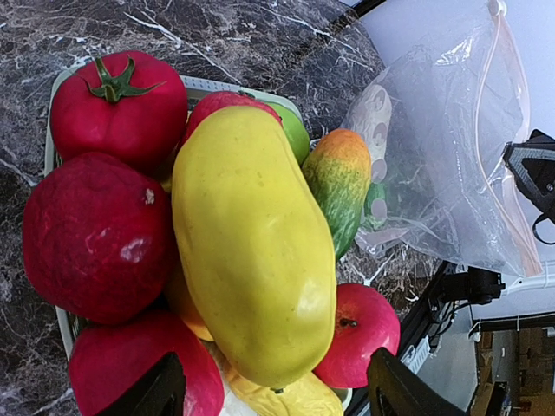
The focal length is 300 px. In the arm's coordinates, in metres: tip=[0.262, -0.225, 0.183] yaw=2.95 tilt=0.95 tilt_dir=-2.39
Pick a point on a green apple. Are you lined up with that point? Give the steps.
Green apple: pixel (296, 132)
Spot straight below the gripper: (205, 345)
Error right in the picture ~ 0.078 m
Error up in the picture ~ 0.152 m
Picture right, in the arm's axes = (cos(yaw), sin(yaw)) = (cos(2.95), sin(2.95)) = (-0.982, 0.190)
Picture up, in the arm's axes = (-sin(yaw), cos(yaw)) = (-0.190, -0.982)
Move = error right * picture right + error up * picture up = 0.078 * (-0.982, 0.190) + 0.152 * (-0.190, -0.982) = (-0.105, -0.134) m
New position = tip + move = (0.262, -0.225) + (-0.105, -0.134) = (0.157, -0.359) m
Length of the move = sqrt((-0.105)**2 + (-0.134)**2) = 0.170 m
Lined up (within 0.02 m)? 0.170 >= 0.02, so no
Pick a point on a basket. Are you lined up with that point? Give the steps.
Basket: pixel (199, 87)
Spot straight below the gripper: (205, 345)
Error right in the picture ~ -0.002 m
Error up in the picture ~ 0.173 m
Picture right, in the arm's axes = (cos(yaw), sin(yaw)) = (cos(2.95), sin(2.95)) = (-0.982, 0.190)
Picture up, in the arm's axes = (-sin(yaw), cos(yaw)) = (-0.190, -0.982)
Move = error right * picture right + error up * picture up = -0.002 * (-0.982, 0.190) + 0.173 * (-0.190, -0.982) = (-0.031, -0.170) m
New position = tip + move = (0.262, -0.225) + (-0.031, -0.170) = (0.231, -0.395) m
Length of the move = sqrt((-0.031)**2 + (-0.170)**2) = 0.173 m
Lined up (within 0.02 m)? 0.173 >= 0.02, so no
